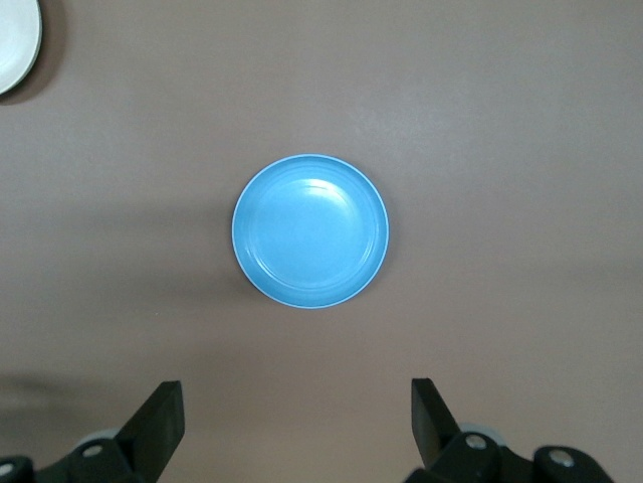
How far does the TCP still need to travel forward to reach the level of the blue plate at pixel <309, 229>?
0.350 meters.
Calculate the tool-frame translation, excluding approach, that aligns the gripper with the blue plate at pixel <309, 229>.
0.004 meters to the left, 0.037 meters up.
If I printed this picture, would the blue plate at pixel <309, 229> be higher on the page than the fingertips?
Yes.
